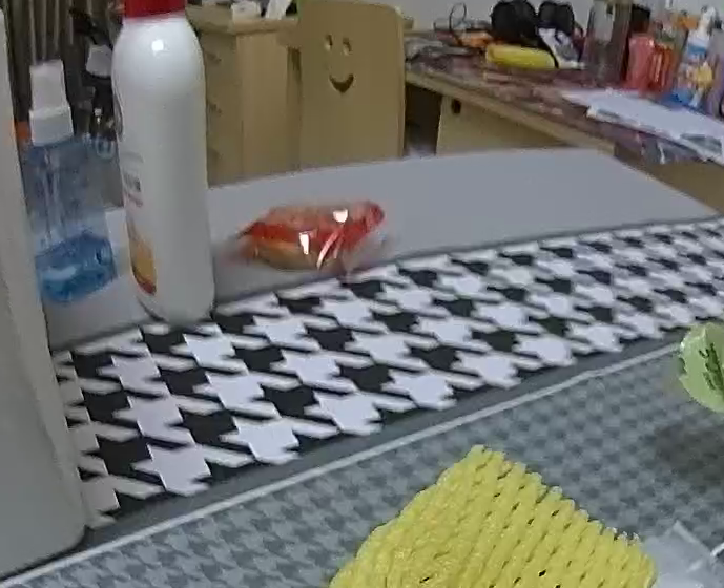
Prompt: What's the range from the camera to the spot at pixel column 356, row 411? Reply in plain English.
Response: About 259 millimeters from the camera.

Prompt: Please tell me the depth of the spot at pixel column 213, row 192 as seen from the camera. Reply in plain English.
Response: 465 millimeters from the camera.

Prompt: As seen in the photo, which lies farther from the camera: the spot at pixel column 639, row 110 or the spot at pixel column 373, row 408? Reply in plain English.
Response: The spot at pixel column 639, row 110 is deeper.

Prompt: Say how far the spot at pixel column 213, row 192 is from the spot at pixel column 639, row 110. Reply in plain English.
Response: I'd say 718 millimeters.

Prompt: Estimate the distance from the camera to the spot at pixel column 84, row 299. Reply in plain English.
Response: 334 millimeters from the camera.

